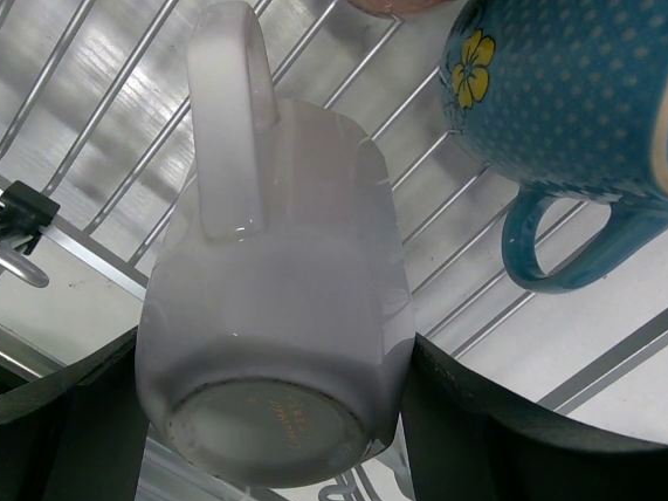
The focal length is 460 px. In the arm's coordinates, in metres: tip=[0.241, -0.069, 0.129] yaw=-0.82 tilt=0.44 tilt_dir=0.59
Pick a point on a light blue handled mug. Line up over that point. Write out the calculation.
Light blue handled mug: at (559, 86)
Spot straight below the gripper: (280, 337)
Gap right in the picture ≈ 0.073 m
Gap up in the picture ≈ 0.075 m
Picture right, in the arm's axes = (cos(yaw), sin(yaw)) = (cos(-0.82), sin(-0.82)) = (0.682, -0.731)
Picture up, in the arm's axes = (-sin(yaw), cos(yaw)) = (0.731, 0.682)
Move = gap right × picture right + gap up × picture up = 0.073 × (0.682, -0.731) + 0.075 × (0.731, 0.682) = (0.105, -0.002) m
Goal = tip + move = (0.241, -0.069) + (0.105, -0.002) = (0.346, -0.071) m
Length of the move = √(0.105² + (-0.002)²) = 0.105 m
Lined up before moving (within 0.02 m)? 0.105 ≥ 0.02, so no
